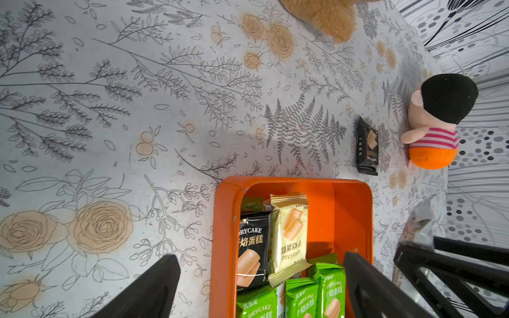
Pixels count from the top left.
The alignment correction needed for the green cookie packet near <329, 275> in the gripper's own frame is 0.090m to the right and 0.133m down.
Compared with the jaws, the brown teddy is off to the right.
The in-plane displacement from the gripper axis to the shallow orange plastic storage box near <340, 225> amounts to 0.124m to the right and 0.115m down.
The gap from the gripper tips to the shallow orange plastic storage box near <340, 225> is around 0.216m.
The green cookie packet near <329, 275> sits 0.223m from the camera.
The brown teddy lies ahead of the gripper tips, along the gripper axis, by 0.183m.
